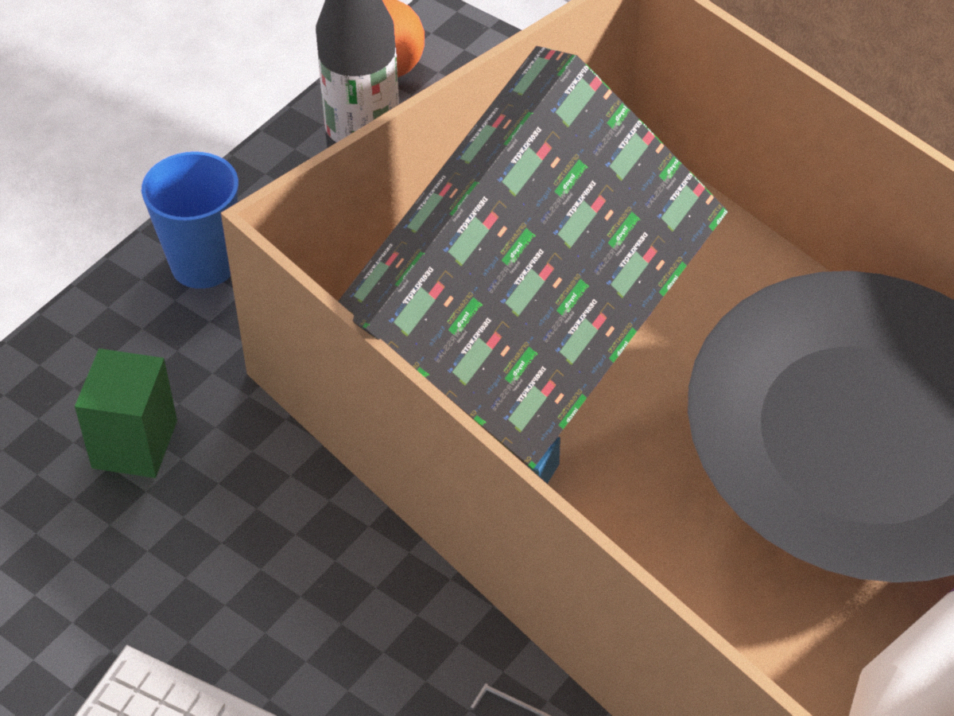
Q: Tell me the distance from the camera to point (443, 68). Answer in metres.
A: 1.64
Q: Tell me the distance from the camera to the plate @ (835, 422). Answer in metres.
A: 1.29
Q: Tell me the distance from the camera to the box @ (535, 253). Answer in metres.
A: 1.26
Q: Tell me the distance from the camera to point (803, 459). Answer in metres.
A: 1.28
Q: Tell me the distance from the camera to the cup @ (191, 196). Answer in metres.
A: 1.47
Q: Tell me the distance from the camera to point (355, 252). Answer in metres.
A: 1.41
